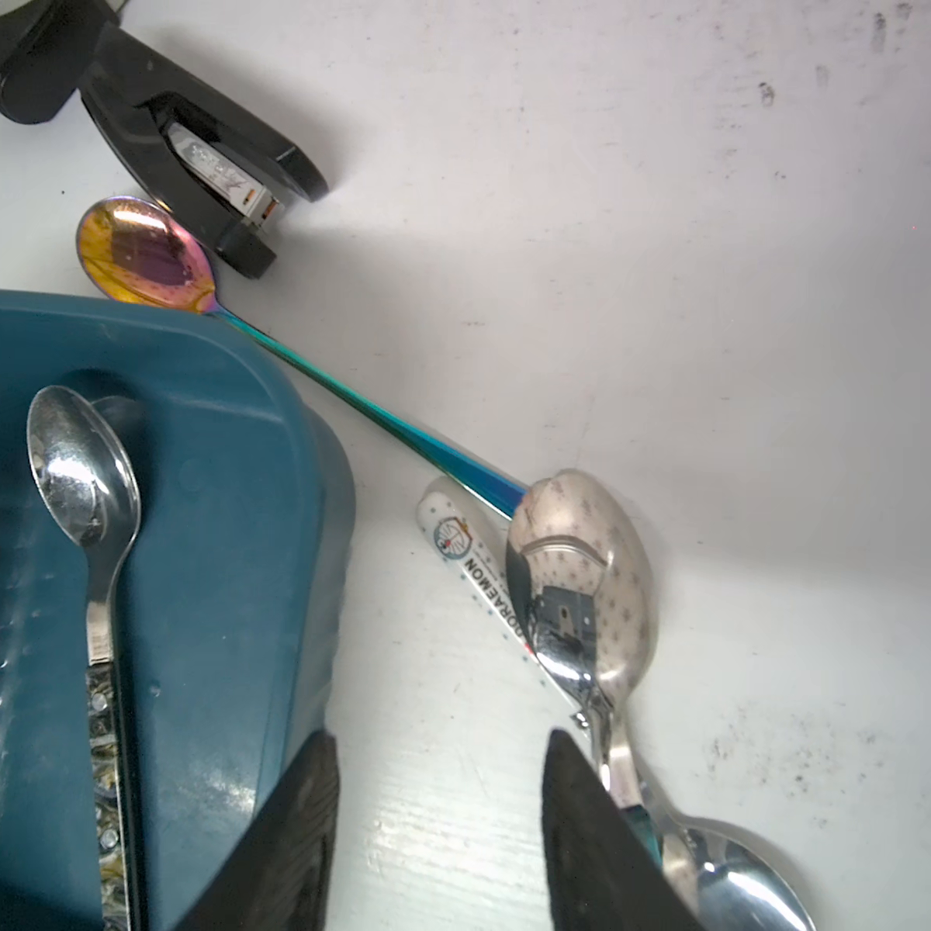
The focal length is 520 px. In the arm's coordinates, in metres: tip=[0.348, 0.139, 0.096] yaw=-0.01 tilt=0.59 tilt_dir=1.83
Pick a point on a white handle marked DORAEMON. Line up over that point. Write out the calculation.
White handle marked DORAEMON: at (474, 565)
Spot straight below the gripper: (469, 647)
Error right in the image ~ 0.002 m
Error up in the image ~ 0.027 m
Image right, in the arm's axes = (cos(yaw), sin(yaw)) = (cos(-0.01), sin(-0.01)) = (1.000, -0.010)
Image up, in the arm's axes = (-sin(yaw), cos(yaw)) = (0.010, 1.000)
Move = error right * image right + error up * image up = 0.002 * (1.000, -0.010) + 0.027 * (0.010, 1.000) = (0.002, 0.027) m
New position = tip + move = (0.348, 0.139) + (0.002, 0.027) = (0.350, 0.166) m
Length of the move = sqrt(0.002**2 + 0.027**2) = 0.027 m
Lined up to begin with (within 0.02 m)? 0.027 >= 0.02, so no
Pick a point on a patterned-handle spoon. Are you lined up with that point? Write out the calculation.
Patterned-handle spoon: at (91, 500)
Spot straight below the gripper: (469, 647)
Error right in the image ~ -0.140 m
Error up in the image ~ 0.048 m
Image right, in the arm's axes = (cos(yaw), sin(yaw)) = (cos(-0.01), sin(-0.01)) = (1.000, -0.010)
Image up, in the arm's axes = (-sin(yaw), cos(yaw)) = (0.010, 1.000)
Move = error right * image right + error up * image up = -0.140 * (1.000, -0.010) + 0.048 * (0.010, 1.000) = (-0.140, 0.049) m
New position = tip + move = (0.348, 0.139) + (-0.140, 0.049) = (0.208, 0.188) m
Length of the move = sqrt((-0.140)**2 + 0.049**2) = 0.148 m
Lined up (within 0.02 m)? 0.148 >= 0.02, so no
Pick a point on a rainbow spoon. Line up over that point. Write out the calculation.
Rainbow spoon: at (145, 253)
Spot straight below the gripper: (469, 647)
Error right in the image ~ -0.123 m
Error up in the image ~ 0.137 m
Image right, in the arm's axes = (cos(yaw), sin(yaw)) = (cos(-0.01), sin(-0.01)) = (1.000, -0.010)
Image up, in the arm's axes = (-sin(yaw), cos(yaw)) = (0.010, 1.000)
Move = error right * image right + error up * image up = -0.123 * (1.000, -0.010) + 0.137 * (0.010, 1.000) = (-0.122, 0.138) m
New position = tip + move = (0.348, 0.139) + (-0.122, 0.138) = (0.226, 0.277) m
Length of the move = sqrt((-0.122)**2 + 0.138**2) = 0.184 m
Lined up to begin with (within 0.02 m)? 0.184 >= 0.02, so no
